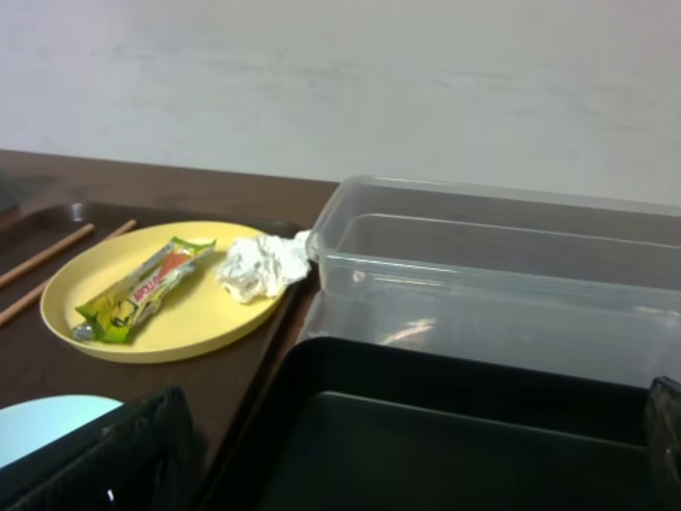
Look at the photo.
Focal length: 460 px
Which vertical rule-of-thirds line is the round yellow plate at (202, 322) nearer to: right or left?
left
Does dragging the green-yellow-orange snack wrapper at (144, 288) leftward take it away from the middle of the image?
yes
